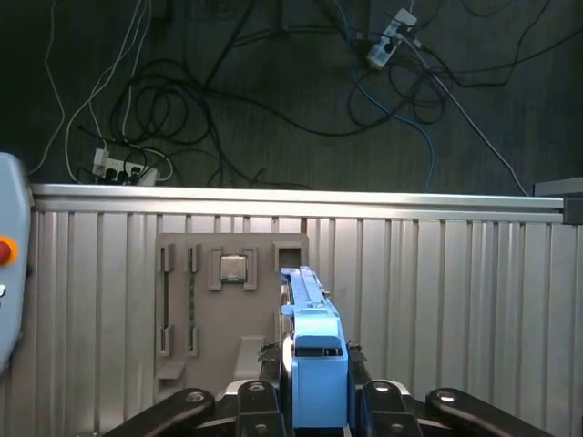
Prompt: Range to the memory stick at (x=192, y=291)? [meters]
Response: The memory stick at (x=192, y=291) sits about 0.482 meters away.

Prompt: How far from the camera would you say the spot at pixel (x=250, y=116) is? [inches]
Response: The depth is 52.0 inches.

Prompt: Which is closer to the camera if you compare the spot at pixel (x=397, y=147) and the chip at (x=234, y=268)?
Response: Pretty sure it's the chip at (x=234, y=268).

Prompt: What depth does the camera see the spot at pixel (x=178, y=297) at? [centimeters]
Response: Maybe 48.6 centimeters.

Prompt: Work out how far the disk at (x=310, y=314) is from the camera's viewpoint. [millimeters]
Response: Maybe 146 millimeters.

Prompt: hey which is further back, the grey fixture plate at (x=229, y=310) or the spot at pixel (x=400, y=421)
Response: The grey fixture plate at (x=229, y=310), it's more distant.

